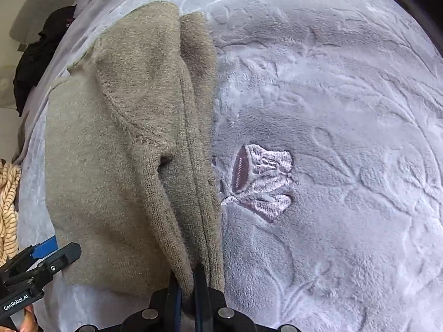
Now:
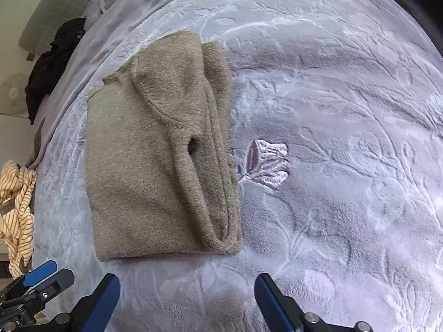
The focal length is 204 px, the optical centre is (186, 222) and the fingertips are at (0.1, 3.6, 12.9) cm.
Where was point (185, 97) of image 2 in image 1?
[151, 86]
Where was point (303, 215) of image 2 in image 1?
[308, 266]
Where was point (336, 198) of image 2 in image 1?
[360, 247]
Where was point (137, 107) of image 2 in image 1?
[95, 103]
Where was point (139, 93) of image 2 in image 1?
[97, 84]
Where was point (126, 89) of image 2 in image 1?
[89, 79]
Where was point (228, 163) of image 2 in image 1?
[209, 181]
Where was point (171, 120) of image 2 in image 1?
[130, 126]
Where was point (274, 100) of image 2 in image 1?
[274, 87]
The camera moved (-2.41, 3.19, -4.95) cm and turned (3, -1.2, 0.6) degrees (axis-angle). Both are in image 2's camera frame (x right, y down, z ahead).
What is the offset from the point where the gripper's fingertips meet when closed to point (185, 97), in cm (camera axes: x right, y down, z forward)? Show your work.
Same point in image 1: (151, 86)
Lens distortion: too large to triangulate
Estimated depth ≈ 16.5 cm
Right of the camera ≈ -0.1 cm
Down from the camera ≈ -11.8 cm
From the fingertips = (right, down, depth) − fingertips = (-0.1, -11.8, 16.5) − (0.1, 3.6, 12.9) = (-0.2, -15.4, 3.6) cm
Between the fingers? no
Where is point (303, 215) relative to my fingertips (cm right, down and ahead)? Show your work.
Same point in image 1: (308, 266)
Lens distortion: too large to triangulate
Estimated depth ≈ 13.6 cm
Right of the camera ≈ 8.8 cm
Down from the camera ≈ -0.6 cm
From the fingertips = (right, down, depth) − fingertips = (8.8, -0.6, 13.6) − (0.1, 3.6, 12.9) = (8.7, -4.2, 0.7) cm
Between the fingers? no
